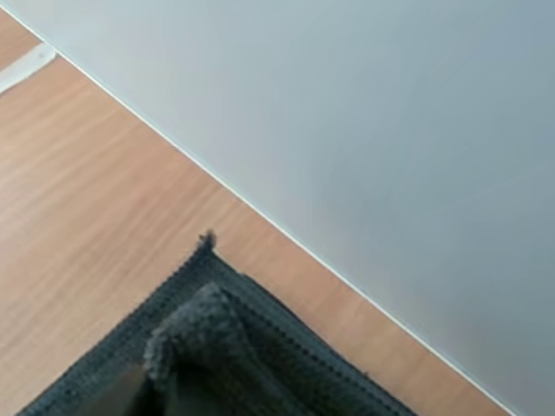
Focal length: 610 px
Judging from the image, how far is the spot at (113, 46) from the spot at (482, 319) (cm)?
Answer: Just about 17.5 cm.
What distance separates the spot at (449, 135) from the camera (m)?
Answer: Roughly 0.135 m from the viewpoint.
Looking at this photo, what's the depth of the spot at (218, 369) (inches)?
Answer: 4.6 in or so.
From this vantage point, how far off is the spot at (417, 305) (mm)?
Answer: Somewhere near 199 mm.
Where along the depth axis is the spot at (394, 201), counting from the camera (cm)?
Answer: About 16.9 cm from the camera.
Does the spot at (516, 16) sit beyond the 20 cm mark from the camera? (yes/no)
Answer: no
